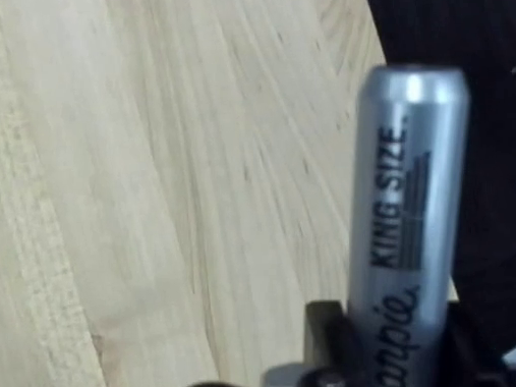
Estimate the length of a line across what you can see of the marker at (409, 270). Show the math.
True size ≈ 2.1 cm
Edge pixels: (350, 264), (450, 275)
Size in the image = √((450 − 350)² + (275 − 264)²) = 101 px
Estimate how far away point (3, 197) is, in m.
0.280
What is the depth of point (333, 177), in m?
0.309
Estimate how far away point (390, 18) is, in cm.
127.3
